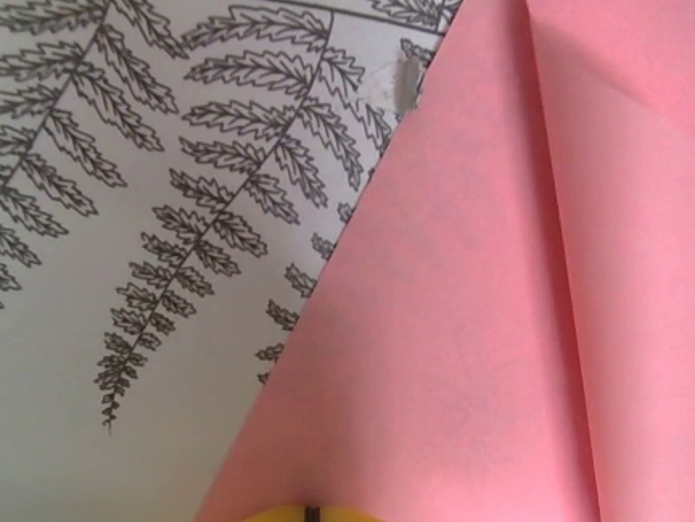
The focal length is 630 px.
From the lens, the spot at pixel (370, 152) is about 3.2 in away.
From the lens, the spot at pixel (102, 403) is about 3.0 in away.
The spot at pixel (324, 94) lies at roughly 3.0 in from the camera.
